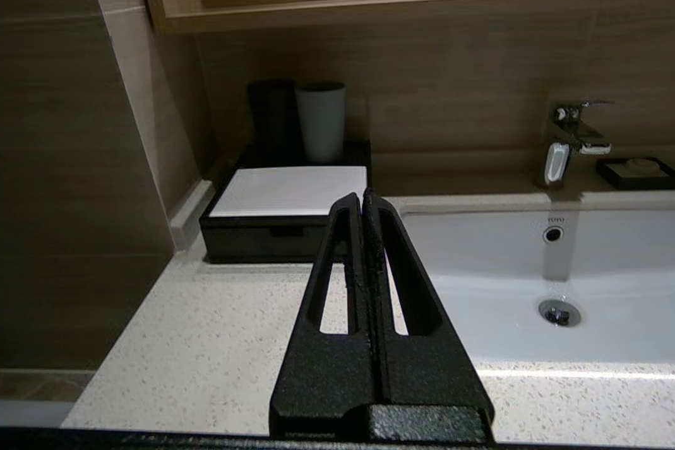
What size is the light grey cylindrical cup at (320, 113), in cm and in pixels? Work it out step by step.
Physical span ~ 12.4 cm
Edge pixels: (320, 82), (320, 162)
Span in pixels = 162 - 82 = 80 px
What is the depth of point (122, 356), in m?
0.417
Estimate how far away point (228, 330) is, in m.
0.435
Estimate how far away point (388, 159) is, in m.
0.714
